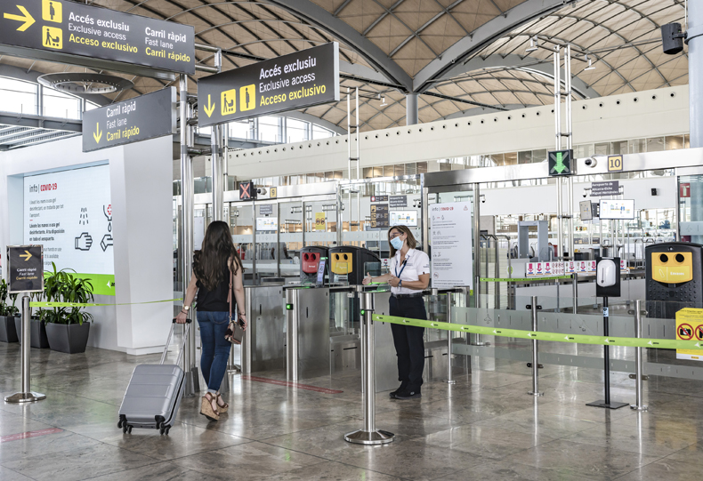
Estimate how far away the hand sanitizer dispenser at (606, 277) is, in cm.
635.2
